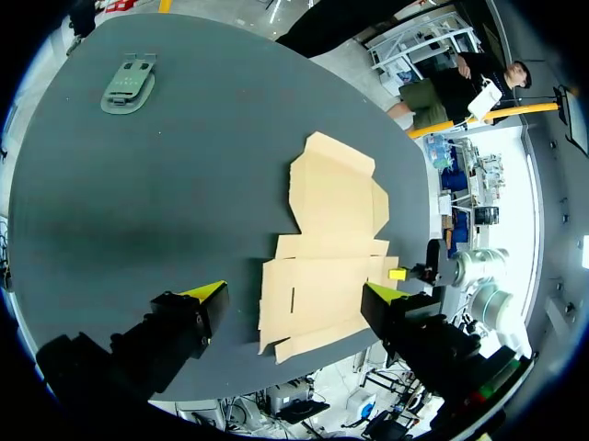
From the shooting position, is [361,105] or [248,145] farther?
[361,105]

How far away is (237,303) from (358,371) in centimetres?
222.0

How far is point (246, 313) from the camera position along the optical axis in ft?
0.79

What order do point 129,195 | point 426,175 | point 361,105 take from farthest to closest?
point 426,175 → point 361,105 → point 129,195

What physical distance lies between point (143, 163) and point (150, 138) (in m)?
0.04

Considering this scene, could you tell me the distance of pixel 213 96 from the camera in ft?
0.75

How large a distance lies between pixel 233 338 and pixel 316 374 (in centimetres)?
156.4

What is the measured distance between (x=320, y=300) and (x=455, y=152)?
4.76m

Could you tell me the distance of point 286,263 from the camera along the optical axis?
11.10 inches

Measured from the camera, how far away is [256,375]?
23.7cm

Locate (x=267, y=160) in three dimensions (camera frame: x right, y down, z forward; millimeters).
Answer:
(-42, -81, 275)

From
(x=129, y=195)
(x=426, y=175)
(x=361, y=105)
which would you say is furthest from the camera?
(x=426, y=175)

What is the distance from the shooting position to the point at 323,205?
0.33m

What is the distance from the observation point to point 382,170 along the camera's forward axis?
1.481ft

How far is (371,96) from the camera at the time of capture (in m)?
1.91

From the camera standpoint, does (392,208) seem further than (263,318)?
Yes

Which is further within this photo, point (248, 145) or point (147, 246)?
point (248, 145)

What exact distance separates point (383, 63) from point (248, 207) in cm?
305.2

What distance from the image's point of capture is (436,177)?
3136mm

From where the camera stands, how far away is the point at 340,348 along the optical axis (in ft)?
1.14

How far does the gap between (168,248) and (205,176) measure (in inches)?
3.97

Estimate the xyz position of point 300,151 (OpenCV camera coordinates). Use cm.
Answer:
(0.7, -10.7, 30.9)

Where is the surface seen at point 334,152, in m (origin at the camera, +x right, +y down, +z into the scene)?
(0.071, -0.116, 0.341)
